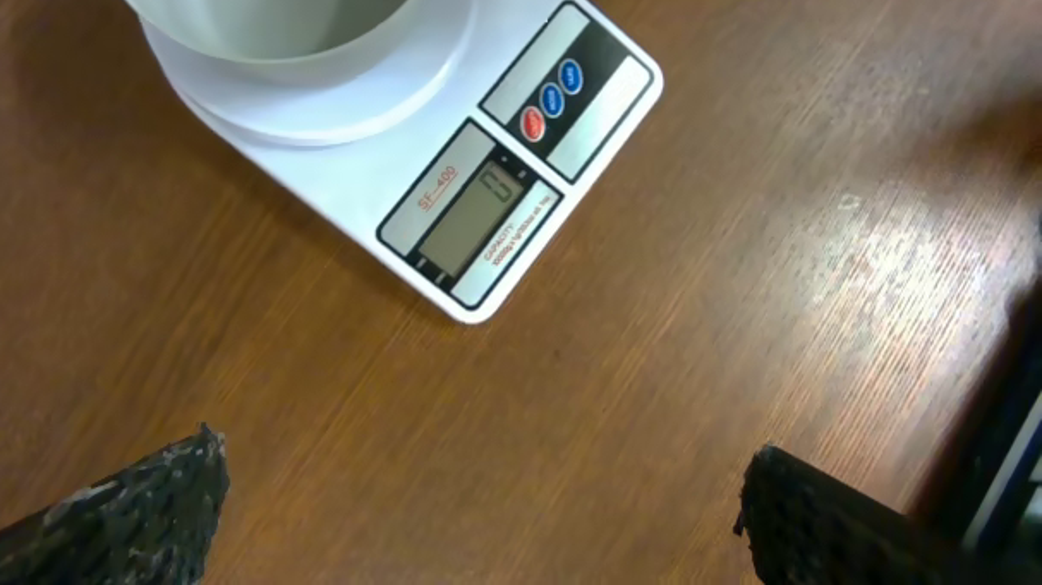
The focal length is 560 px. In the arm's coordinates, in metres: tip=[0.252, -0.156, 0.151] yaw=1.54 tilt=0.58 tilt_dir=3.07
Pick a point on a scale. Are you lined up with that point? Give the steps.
Scale: pixel (445, 150)
Spot straight below the gripper: (483, 395)
Offset right in the image ≈ -0.018 m
Offset up in the image ≈ 0.108 m
Image right, in the arm's axes = (cos(yaw), sin(yaw)) = (cos(1.54), sin(1.54)) = (0.031, 1.000)
Image up, in the arm's axes = (-sin(yaw), cos(yaw)) = (-1.000, 0.031)
Move = offset right × image right + offset up × image up = -0.018 × (0.031, 1.000) + 0.108 × (-1.000, 0.031) = (-0.109, -0.015) m
New position = tip + move = (0.252, -0.156) + (-0.109, -0.015) = (0.143, -0.171) m
Distance to move = √((-0.109)² + (-0.015)²) = 0.110 m
Lined up (within 0.02 m)? 0.110 ≥ 0.02, so no
